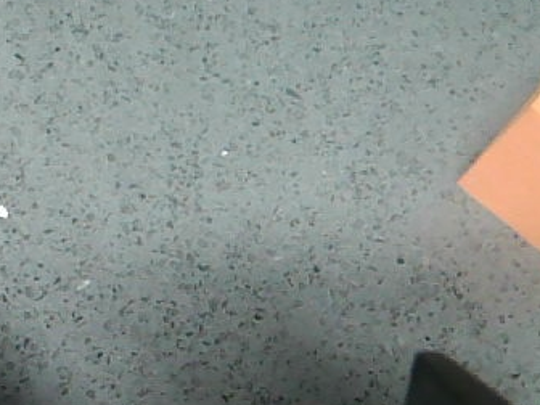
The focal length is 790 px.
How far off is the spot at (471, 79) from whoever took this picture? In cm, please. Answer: 32.1 centimeters
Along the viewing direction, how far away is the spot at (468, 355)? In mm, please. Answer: 282 millimeters
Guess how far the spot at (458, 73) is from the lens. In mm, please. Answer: 321 millimeters
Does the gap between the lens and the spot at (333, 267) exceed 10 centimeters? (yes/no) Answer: yes
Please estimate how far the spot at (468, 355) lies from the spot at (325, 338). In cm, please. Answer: 4.9 centimeters
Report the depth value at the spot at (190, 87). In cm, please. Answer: 30.1 centimeters
